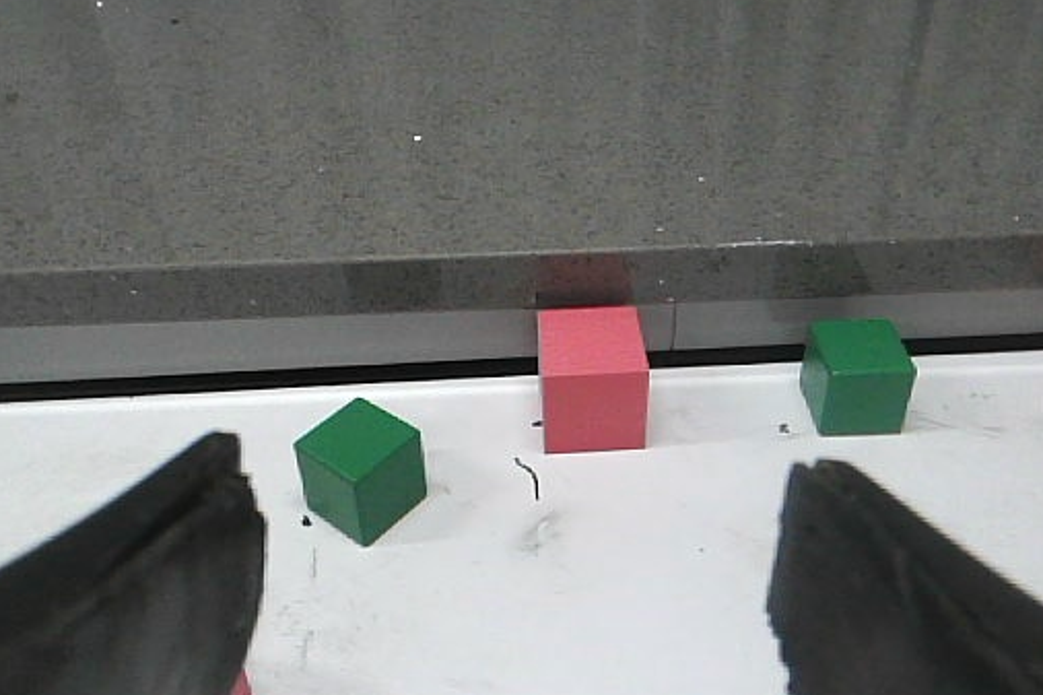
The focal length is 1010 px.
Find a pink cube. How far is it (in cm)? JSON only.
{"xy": [590, 349], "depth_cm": 56.5}
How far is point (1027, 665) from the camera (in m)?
0.07
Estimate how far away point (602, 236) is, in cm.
59.8
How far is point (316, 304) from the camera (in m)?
0.60
